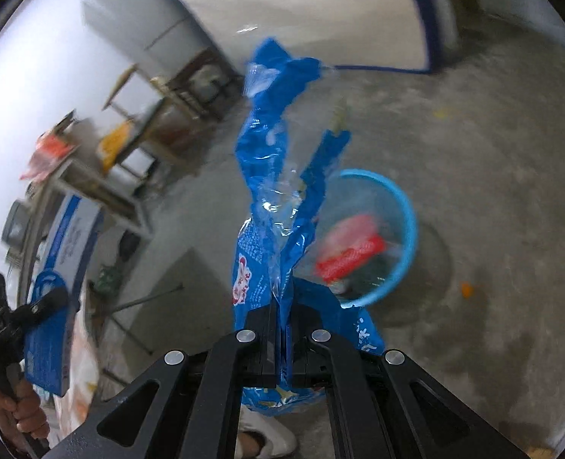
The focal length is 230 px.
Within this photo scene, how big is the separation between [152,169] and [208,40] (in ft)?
3.659

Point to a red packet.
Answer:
(352, 253)

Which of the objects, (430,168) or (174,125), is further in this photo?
(174,125)

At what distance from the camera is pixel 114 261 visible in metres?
1.381

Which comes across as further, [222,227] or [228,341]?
[222,227]

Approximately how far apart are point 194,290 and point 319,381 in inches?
30.93

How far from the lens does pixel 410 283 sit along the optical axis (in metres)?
0.417

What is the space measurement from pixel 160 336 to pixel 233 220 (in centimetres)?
55.5

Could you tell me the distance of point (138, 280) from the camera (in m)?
1.037

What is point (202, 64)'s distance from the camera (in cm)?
103.6

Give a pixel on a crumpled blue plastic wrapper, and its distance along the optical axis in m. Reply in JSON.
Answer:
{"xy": [272, 196], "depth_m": 0.083}

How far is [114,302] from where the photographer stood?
3.733 feet

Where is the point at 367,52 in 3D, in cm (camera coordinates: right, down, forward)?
(35.3, -74.8, 72.7)

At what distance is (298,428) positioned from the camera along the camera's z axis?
386mm

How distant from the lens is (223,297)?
0.674 m

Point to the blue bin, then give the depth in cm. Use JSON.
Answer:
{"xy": [405, 226], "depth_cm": 31.3}

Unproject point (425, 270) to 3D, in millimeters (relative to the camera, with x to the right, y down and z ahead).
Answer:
(293, 82, 411)

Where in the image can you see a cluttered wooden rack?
[63,171]

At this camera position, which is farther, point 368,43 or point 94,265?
point 94,265

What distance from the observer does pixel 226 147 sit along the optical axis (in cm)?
108.0

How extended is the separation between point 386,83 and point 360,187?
645 mm
